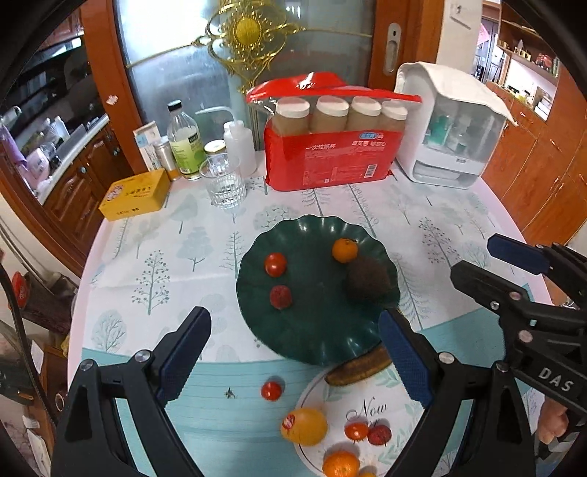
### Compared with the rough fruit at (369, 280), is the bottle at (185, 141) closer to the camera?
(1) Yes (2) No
2

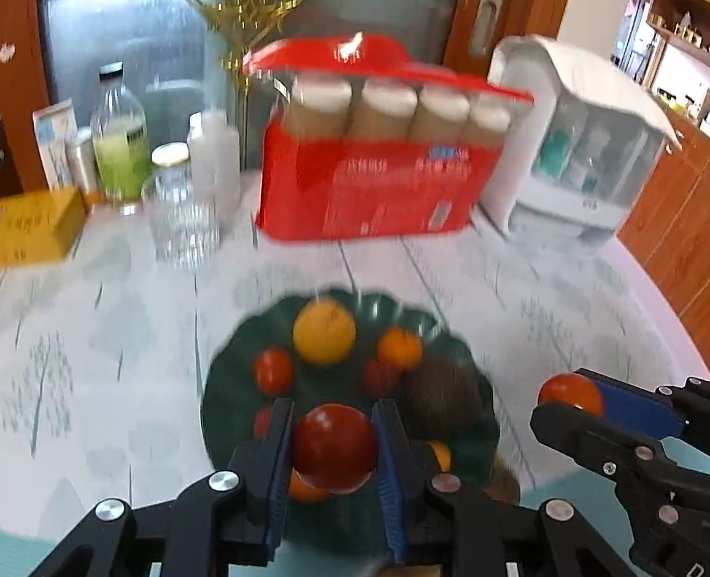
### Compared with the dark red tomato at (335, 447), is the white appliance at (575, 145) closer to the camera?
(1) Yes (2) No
2

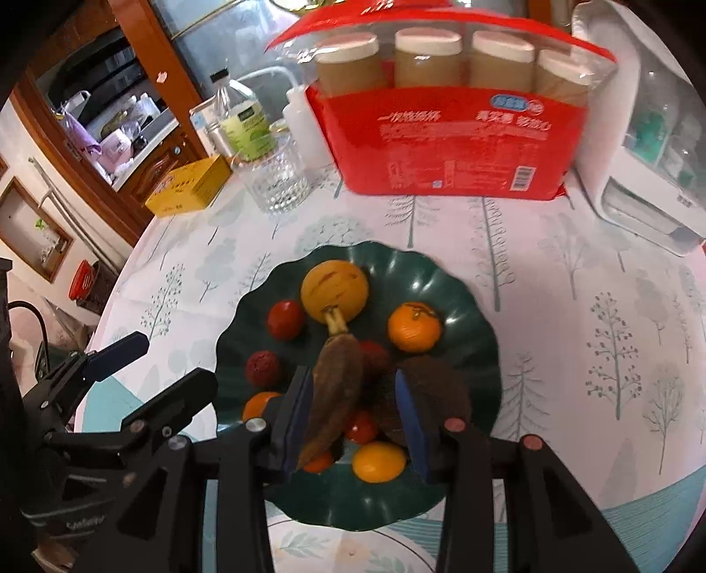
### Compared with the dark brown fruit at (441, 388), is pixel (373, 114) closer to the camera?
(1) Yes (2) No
2

